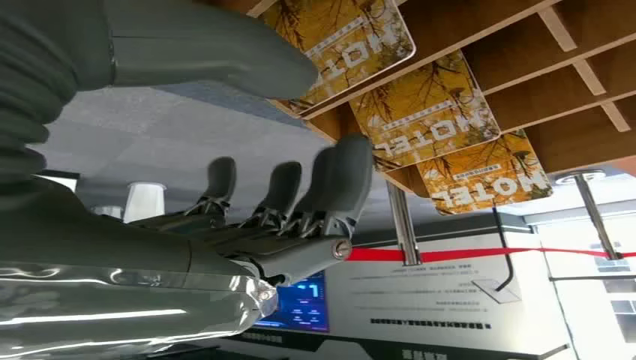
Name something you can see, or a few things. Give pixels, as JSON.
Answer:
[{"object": "yellow hotel cards", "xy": [428, 112]}]

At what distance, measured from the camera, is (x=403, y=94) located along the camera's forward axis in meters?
0.186

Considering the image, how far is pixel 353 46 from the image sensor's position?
145mm
